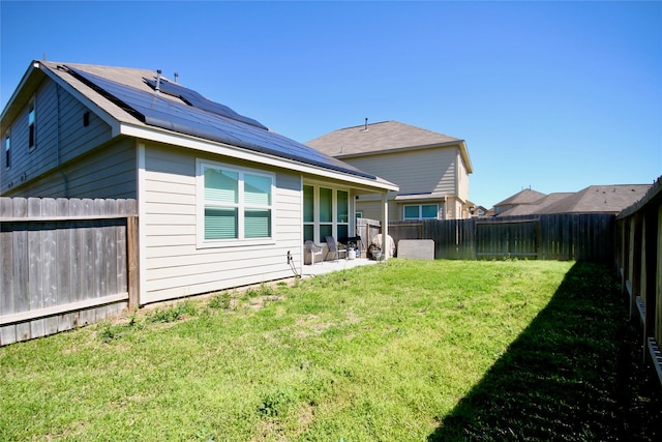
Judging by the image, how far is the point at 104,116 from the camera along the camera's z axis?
4785 millimetres

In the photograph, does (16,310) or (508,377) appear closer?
(508,377)

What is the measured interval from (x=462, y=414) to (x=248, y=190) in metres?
5.73

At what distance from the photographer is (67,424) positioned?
6.78ft

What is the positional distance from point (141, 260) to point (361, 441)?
178 inches

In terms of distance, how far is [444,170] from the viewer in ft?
54.2

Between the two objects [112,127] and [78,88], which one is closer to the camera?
[112,127]

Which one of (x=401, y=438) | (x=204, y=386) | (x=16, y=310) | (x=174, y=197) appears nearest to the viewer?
(x=401, y=438)

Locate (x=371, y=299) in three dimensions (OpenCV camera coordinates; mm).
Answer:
(757, 1457, 5441)

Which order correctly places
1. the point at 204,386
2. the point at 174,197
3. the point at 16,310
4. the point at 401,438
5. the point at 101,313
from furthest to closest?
the point at 174,197, the point at 101,313, the point at 16,310, the point at 204,386, the point at 401,438

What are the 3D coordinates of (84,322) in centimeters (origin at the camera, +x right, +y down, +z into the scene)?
(-353, 145, 420)

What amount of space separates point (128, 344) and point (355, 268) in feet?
20.9

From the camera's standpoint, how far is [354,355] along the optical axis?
3092mm

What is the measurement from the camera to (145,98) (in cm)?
652

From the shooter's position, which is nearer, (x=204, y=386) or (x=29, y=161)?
(x=204, y=386)

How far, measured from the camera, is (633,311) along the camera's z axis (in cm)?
401

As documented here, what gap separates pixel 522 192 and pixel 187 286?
51.4 m

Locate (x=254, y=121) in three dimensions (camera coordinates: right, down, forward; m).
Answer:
(-2.88, -3.76, 11.11)

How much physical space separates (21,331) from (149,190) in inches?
96.2

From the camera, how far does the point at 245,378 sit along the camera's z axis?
266 centimetres

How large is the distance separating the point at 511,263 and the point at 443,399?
9.79 m

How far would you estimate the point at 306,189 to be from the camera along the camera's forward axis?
958 centimetres

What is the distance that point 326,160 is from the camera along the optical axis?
9438mm
